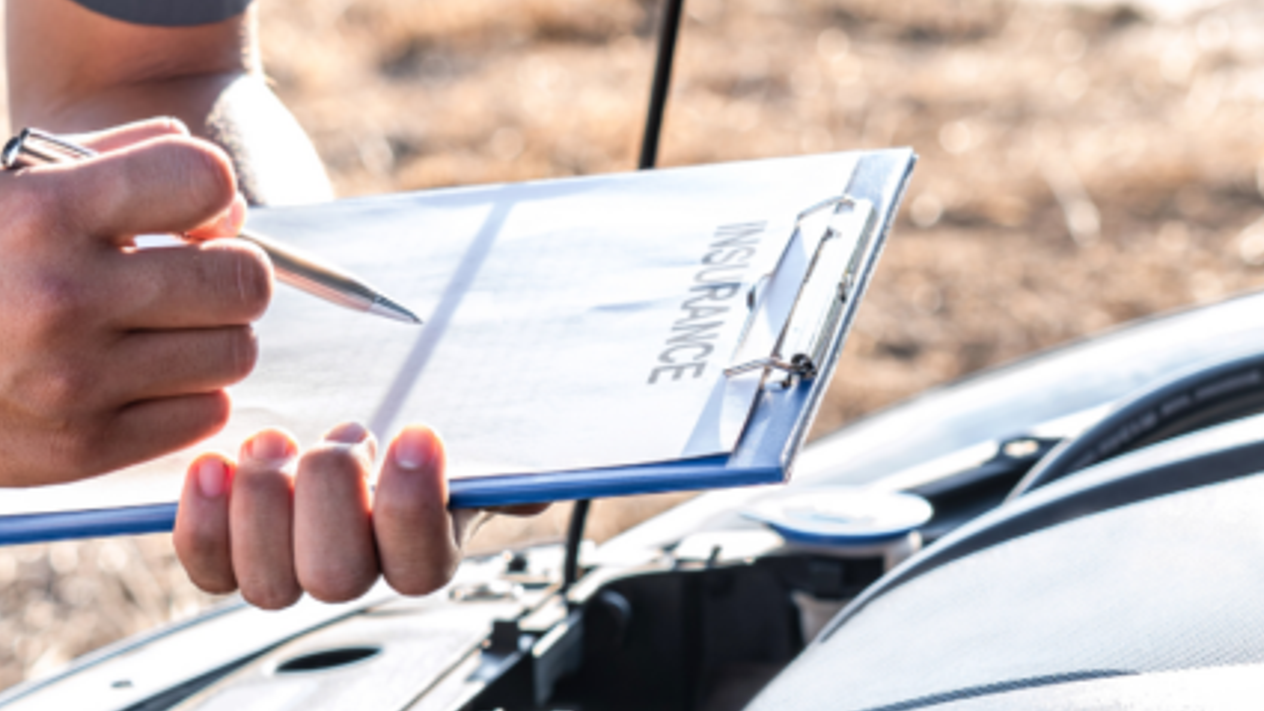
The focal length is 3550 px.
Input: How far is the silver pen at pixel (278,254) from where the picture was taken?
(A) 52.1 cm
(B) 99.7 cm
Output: B
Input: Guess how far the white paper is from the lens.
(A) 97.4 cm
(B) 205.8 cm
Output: A
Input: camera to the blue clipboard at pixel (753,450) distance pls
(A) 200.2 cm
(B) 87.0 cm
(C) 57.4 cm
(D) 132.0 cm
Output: B
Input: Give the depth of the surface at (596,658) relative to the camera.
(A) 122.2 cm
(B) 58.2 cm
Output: A
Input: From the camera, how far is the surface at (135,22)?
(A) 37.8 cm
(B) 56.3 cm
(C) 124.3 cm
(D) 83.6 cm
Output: C
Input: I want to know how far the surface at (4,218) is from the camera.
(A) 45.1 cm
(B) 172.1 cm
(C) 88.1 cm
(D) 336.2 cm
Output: C
